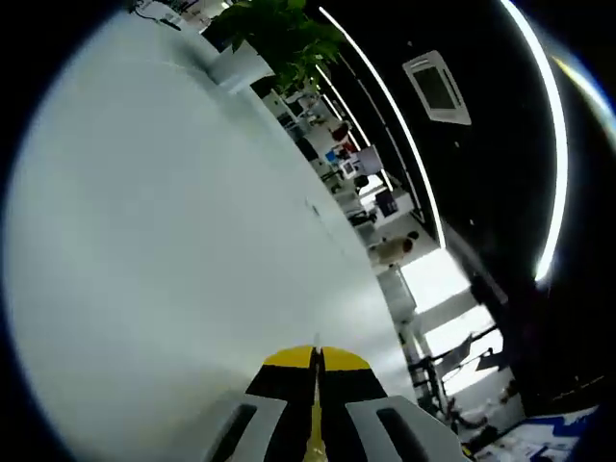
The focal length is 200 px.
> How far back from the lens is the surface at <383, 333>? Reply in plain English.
Looking through the camera, the surface at <383, 333> is about 58 centimetres away.
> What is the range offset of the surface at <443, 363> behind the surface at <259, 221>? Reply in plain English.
The surface at <443, 363> sits deeper in the scene than the surface at <259, 221>, by 50 centimetres.
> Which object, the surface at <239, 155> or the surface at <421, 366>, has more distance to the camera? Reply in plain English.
Comparing how far the surface at <239, 155> and the surface at <421, 366> are from the camera, the farther is the surface at <421, 366>.
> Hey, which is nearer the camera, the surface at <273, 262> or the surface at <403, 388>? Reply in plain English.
In the depth comparison of the surface at <273, 262> and the surface at <403, 388>, the closer one is the surface at <273, 262>.
